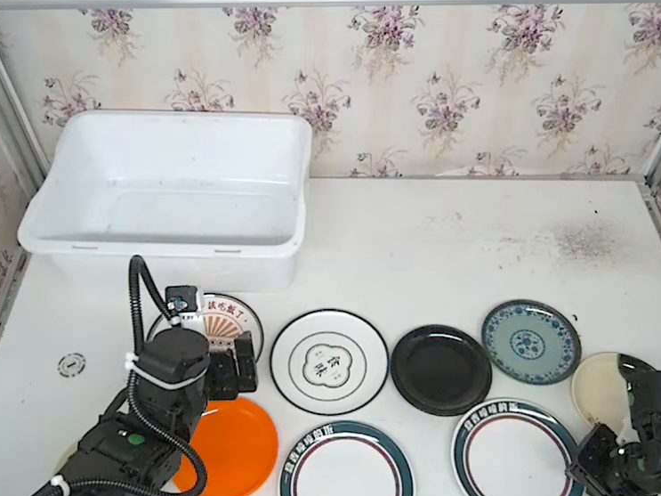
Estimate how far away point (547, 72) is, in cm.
113.7
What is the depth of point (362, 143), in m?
1.239
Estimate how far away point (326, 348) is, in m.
0.993
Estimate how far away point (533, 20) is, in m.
1.072
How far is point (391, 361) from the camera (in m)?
0.970
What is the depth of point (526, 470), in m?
0.875
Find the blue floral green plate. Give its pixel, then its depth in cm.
(534, 344), 101.1 cm
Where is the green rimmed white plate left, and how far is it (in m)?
(347, 490), 0.855 m
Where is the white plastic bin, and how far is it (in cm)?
(211, 202), 119.8 cm
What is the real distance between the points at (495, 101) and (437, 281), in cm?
35.3
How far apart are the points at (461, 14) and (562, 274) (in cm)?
46.8
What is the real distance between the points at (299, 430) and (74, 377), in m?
0.347
